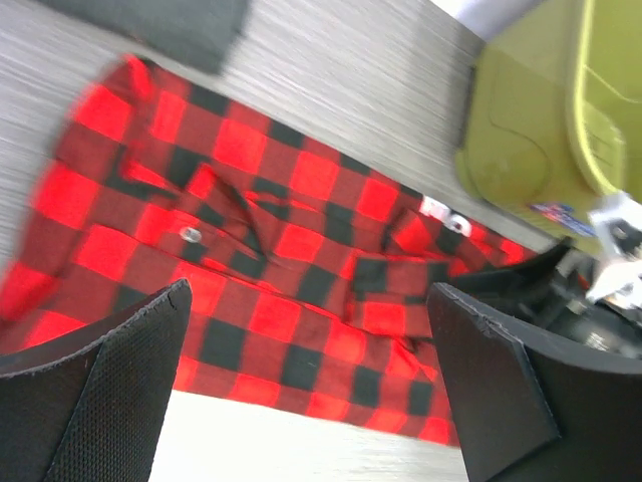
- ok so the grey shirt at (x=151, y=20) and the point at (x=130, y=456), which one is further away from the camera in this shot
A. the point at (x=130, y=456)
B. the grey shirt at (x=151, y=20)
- B.
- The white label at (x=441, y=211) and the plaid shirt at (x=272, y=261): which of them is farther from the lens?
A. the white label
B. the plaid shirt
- A.
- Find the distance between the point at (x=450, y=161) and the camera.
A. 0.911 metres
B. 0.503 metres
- B.
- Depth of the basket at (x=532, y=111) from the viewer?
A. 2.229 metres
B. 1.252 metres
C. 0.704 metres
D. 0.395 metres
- D.
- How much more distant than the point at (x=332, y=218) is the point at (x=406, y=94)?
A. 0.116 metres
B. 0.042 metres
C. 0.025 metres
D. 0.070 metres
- D.
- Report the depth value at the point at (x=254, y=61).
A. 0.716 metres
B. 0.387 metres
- B.
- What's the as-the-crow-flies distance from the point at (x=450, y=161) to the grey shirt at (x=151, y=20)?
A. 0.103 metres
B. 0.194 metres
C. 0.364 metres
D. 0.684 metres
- C.
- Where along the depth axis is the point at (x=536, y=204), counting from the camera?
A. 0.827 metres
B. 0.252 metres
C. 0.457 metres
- C.
